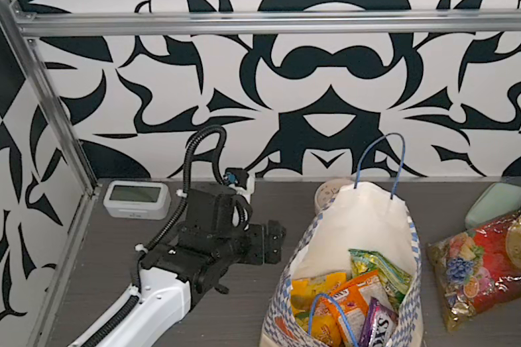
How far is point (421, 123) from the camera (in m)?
1.159
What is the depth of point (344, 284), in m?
0.925
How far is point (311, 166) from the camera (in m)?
1.256
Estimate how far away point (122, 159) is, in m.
1.229
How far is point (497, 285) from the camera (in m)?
0.918
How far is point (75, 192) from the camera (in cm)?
123.5
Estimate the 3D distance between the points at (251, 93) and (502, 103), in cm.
55.9
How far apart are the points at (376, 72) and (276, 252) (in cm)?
50.8
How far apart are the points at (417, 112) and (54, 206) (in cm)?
84.4
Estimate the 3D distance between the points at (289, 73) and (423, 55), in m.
0.279
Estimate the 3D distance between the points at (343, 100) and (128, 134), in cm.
50.8
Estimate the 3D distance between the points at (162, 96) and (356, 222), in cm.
53.0
